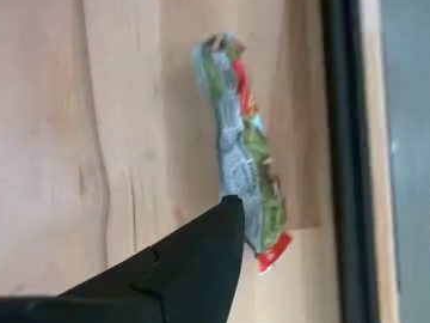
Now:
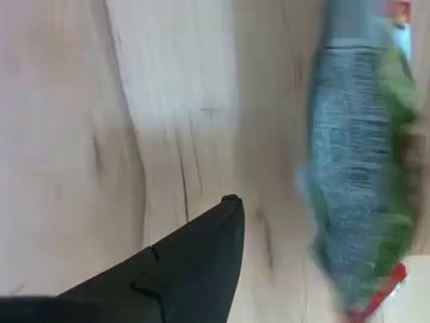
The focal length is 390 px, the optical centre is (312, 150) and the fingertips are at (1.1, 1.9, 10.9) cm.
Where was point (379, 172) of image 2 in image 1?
[258, 186]
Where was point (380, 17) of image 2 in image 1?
[242, 116]
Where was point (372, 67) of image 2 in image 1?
[243, 139]
